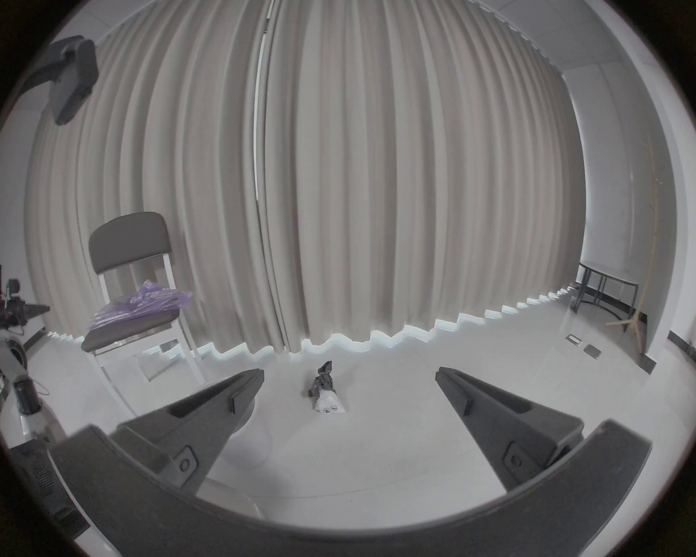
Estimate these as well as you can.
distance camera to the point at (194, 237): 27.6 inches
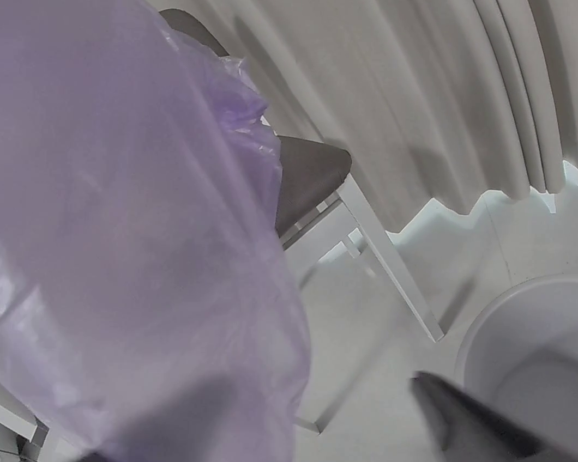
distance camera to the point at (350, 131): 24.5 inches
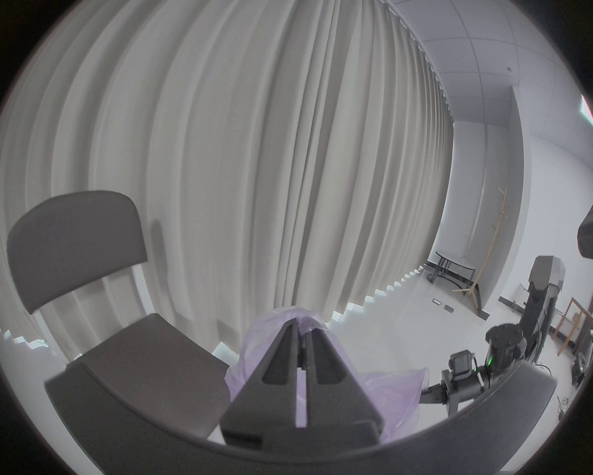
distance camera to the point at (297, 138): 19.6 inches
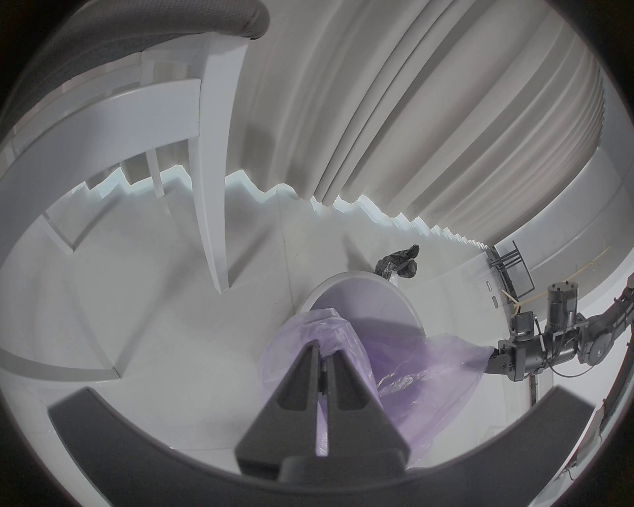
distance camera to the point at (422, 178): 23.7 inches
